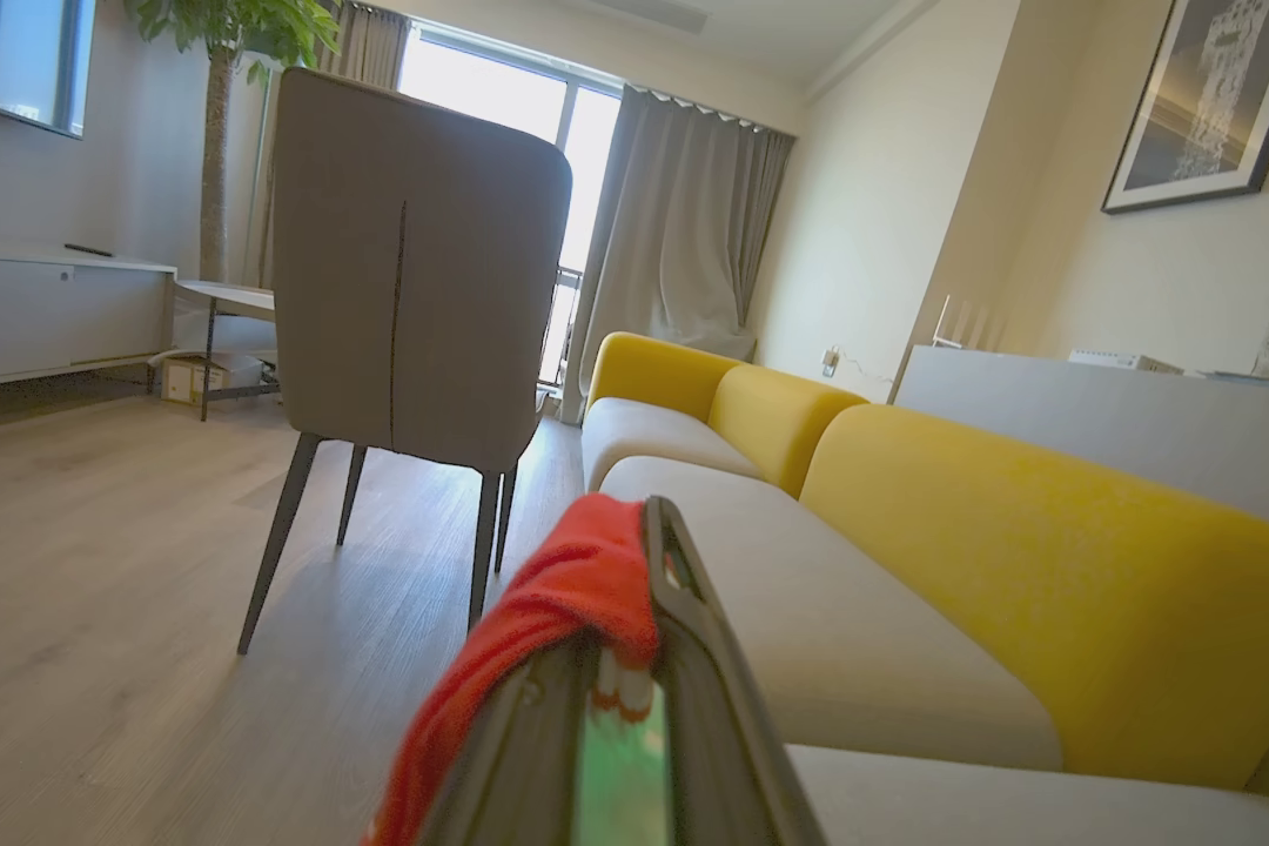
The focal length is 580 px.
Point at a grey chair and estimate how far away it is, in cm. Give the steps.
Position in the image: (410, 259)
Opposite edges: (279, 362), (535, 380)
Size in the image = sqrt((535 - 279)^2 + (380 - 362)^2) = 257 px
True size ≈ 38.5 cm
Distance = focal length * true size / size in the image = 580 * 38.5 / 257 = 86.9 cm
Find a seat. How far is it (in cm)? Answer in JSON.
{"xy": [833, 636], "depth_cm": 78.1}
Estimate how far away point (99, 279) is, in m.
1.796
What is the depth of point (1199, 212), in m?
1.404
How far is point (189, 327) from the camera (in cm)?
229.5
